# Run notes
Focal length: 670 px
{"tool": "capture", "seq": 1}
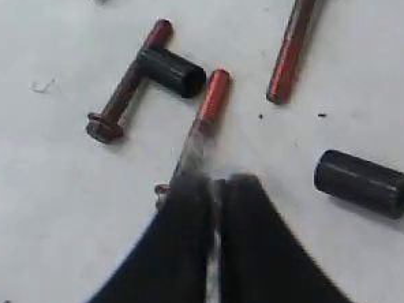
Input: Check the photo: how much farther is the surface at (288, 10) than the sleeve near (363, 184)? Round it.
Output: 3 inches
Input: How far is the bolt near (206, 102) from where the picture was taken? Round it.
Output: 13 inches
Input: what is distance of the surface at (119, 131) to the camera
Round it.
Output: 14 inches
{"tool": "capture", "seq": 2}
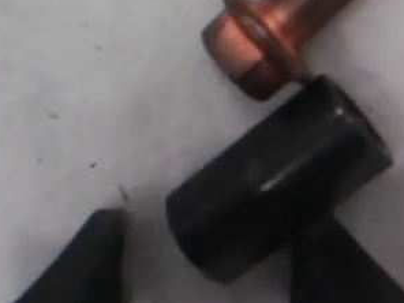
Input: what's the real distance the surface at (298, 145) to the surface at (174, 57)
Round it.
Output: 1 inch
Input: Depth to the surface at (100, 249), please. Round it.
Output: 4 inches
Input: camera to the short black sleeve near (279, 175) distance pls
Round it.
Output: 4 inches
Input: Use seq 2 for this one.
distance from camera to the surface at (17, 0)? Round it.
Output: 4 inches
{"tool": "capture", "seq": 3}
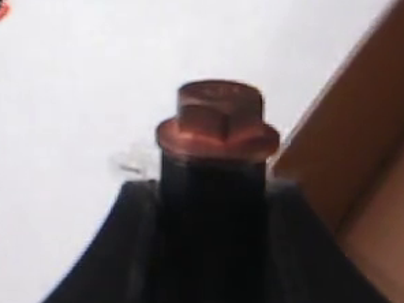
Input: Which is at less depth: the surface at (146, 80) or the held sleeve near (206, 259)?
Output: the held sleeve near (206, 259)
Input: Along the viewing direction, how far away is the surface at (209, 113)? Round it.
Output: 4 inches
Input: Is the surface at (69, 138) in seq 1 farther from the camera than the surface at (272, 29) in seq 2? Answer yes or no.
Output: yes
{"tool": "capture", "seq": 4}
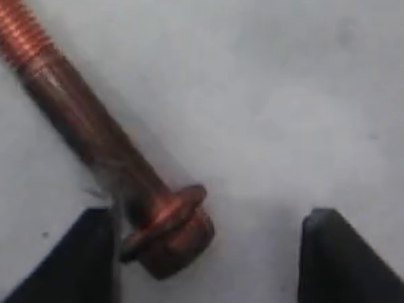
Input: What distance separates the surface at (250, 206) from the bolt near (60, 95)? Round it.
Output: 2 inches
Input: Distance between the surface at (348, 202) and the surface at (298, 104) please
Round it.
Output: 1 inch
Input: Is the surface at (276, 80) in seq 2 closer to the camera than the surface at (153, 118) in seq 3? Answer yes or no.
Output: yes
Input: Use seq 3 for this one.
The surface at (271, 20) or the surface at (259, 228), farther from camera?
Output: the surface at (271, 20)
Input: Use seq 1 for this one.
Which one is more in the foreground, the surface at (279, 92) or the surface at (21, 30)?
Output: the surface at (279, 92)
